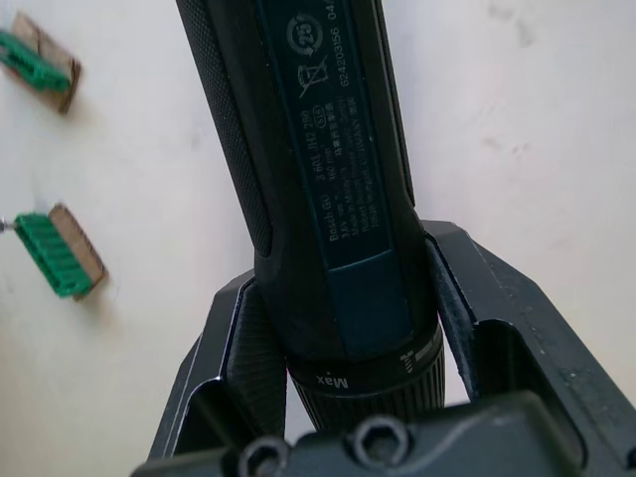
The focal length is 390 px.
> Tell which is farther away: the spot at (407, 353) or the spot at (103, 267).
The spot at (103, 267) sits farther back.
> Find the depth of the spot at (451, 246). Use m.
Looks like 0.073 m.
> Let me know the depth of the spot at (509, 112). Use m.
Around 0.150 m.
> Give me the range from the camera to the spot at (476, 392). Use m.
Roughly 0.065 m from the viewpoint.
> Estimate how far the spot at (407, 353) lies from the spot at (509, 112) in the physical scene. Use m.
~0.116 m
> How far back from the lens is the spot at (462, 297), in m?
0.063 m, roughly.
